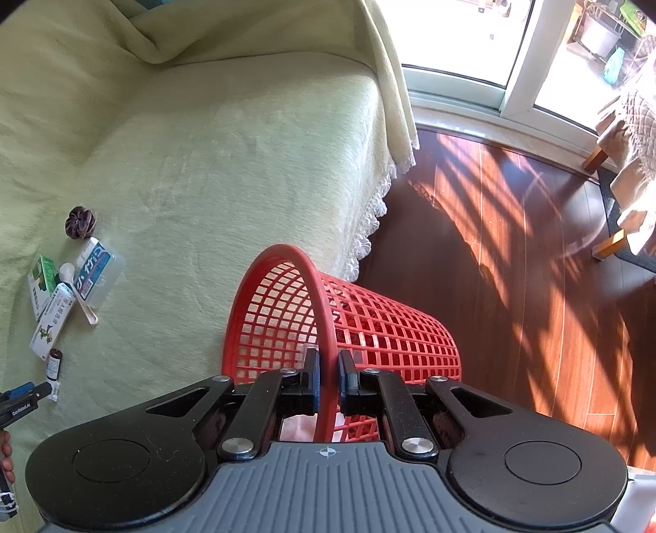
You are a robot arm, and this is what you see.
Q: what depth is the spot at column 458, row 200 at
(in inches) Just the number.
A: 27.8
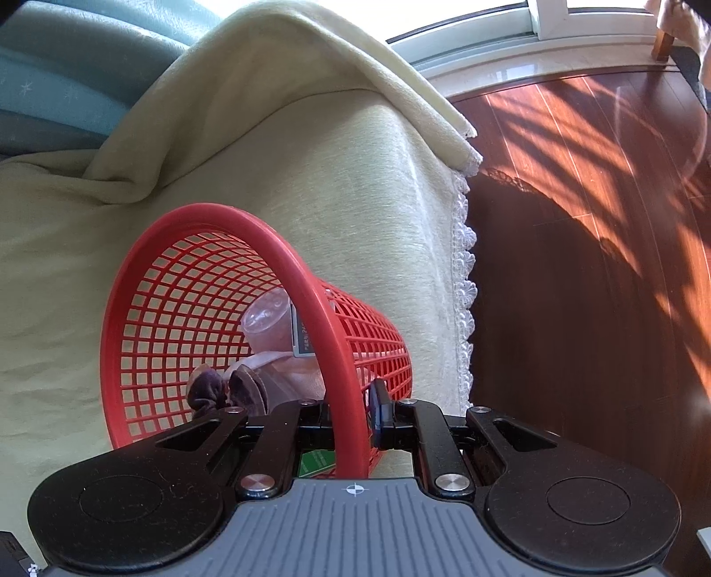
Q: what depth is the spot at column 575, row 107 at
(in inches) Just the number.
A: 18.5
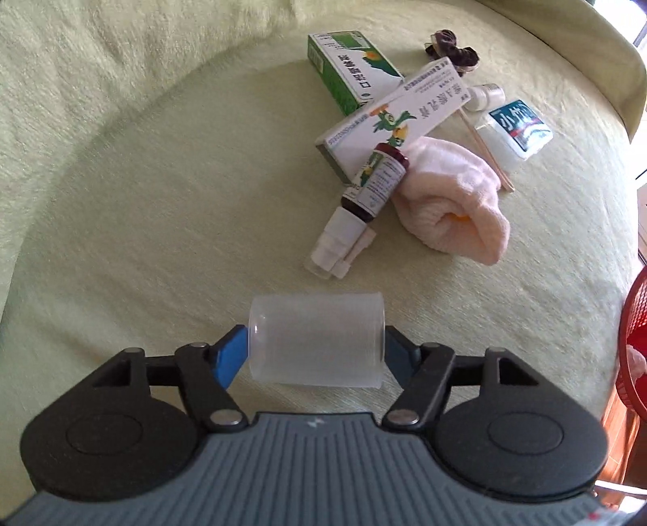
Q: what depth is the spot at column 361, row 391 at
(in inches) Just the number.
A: 6.6
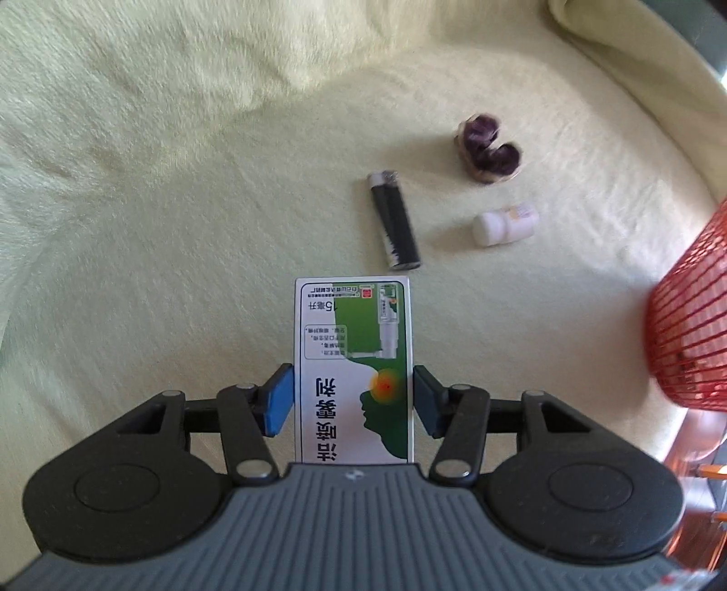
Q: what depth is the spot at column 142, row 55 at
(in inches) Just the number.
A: 5.2
